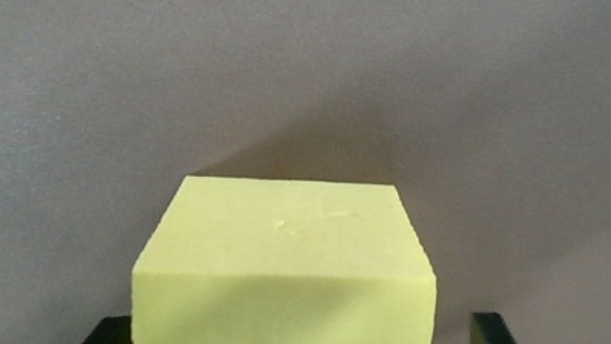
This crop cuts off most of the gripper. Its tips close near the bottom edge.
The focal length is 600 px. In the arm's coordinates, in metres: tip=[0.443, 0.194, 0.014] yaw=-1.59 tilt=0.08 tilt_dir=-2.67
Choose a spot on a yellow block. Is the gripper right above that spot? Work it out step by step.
Yellow block: at (285, 341)
Going straight down, the gripper lands at: (303, 327)
Error right in the picture: about -0.002 m
Error up in the picture: about 0.018 m (as if seen from straight overhead; perspective puts the point's pixel below the landing spot)
Picture right, in the arm's axes = (cos(yaw), sin(yaw)) = (cos(-1.59), sin(-1.59)) = (-0.019, -1.000)
Picture up, in the arm's axes = (-sin(yaw), cos(yaw)) = (1.000, -0.019)
Move = error right * picture right + error up * picture up = -0.002 * (-0.019, -1.000) + 0.018 * (1.000, -0.019) = (0.018, 0.002) m
New position = tip + move = (0.443, 0.194) + (0.018, 0.002) = (0.461, 0.196) m
Distance to move = sqrt(0.018^2 + 0.002^2) = 0.018 m
Lined up (within 0.02 m)? 0.018 < 0.02, so yes
